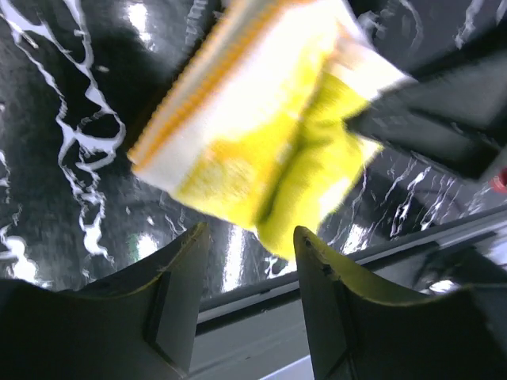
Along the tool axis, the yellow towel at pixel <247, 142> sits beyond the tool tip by 3.7 cm.
